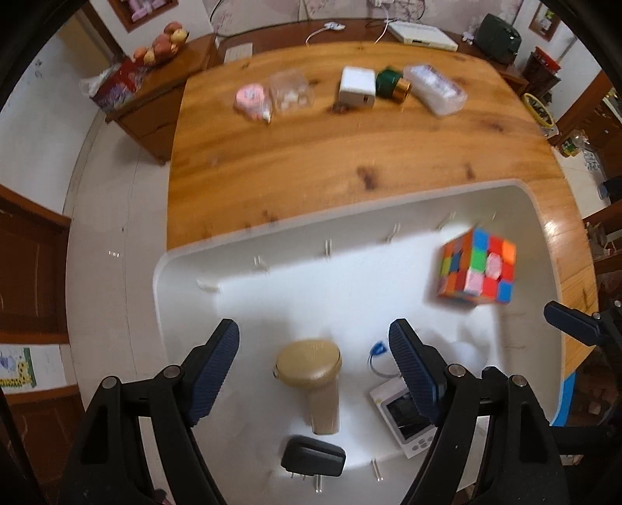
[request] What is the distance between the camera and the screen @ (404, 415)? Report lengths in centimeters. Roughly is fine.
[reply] 16 centimetres
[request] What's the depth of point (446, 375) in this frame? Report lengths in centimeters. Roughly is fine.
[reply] 7 centimetres
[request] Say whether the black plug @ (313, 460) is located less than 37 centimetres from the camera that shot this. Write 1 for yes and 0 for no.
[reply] 1
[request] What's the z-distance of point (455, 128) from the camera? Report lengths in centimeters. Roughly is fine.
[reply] 24 centimetres
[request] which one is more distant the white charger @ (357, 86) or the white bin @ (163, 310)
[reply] the white charger
